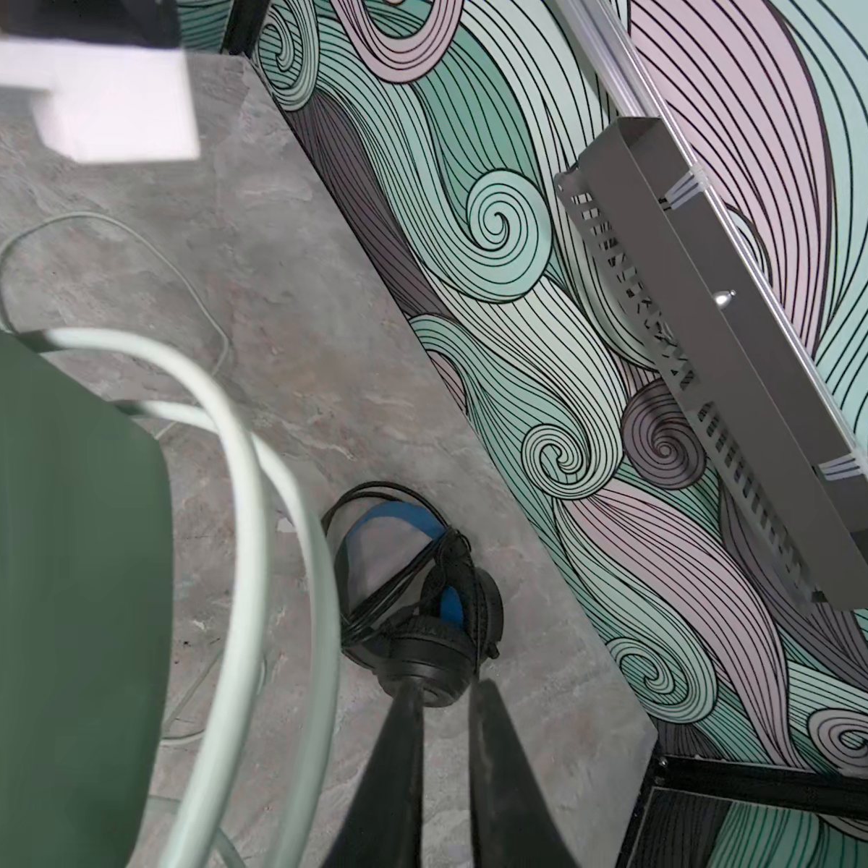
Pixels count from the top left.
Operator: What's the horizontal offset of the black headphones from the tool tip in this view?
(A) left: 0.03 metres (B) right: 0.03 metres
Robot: (A) left: 0.03 metres
